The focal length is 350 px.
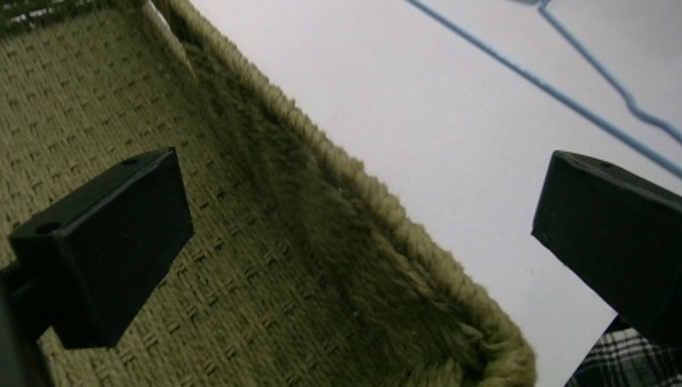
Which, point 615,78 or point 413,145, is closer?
point 413,145

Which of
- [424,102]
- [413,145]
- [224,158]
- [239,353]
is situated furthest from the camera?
[424,102]

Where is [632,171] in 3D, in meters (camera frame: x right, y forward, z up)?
(0.210, 0.249, 0.016)

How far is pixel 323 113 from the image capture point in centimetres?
25.5

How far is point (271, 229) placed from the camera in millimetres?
200

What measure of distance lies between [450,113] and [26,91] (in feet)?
0.997

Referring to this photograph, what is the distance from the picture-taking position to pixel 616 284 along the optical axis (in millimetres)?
70

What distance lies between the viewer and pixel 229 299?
179 mm

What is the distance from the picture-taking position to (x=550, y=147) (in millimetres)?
255

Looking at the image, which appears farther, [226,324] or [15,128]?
[15,128]

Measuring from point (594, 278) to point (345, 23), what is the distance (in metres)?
0.298

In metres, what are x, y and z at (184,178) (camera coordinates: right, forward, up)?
(-0.096, 0.214, 0.009)

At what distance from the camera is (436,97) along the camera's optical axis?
0.273 m

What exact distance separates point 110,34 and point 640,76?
45.1 cm

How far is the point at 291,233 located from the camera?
7.85 inches

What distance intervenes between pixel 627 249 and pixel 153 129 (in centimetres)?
25.1

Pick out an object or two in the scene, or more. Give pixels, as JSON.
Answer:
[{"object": "hanger", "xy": [547, 87]}]

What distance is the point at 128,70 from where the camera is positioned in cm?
26.0
